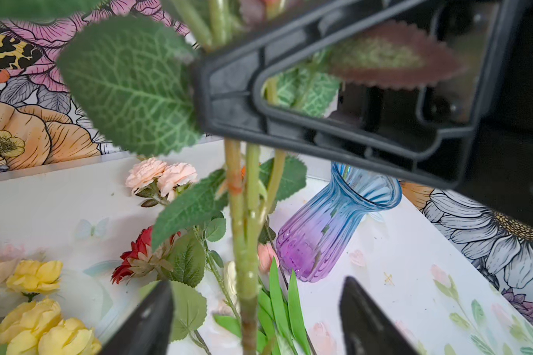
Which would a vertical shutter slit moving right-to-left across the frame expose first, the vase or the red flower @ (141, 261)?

the vase

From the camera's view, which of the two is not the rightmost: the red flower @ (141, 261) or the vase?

the red flower

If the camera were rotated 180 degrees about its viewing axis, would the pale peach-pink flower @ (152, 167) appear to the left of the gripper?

no

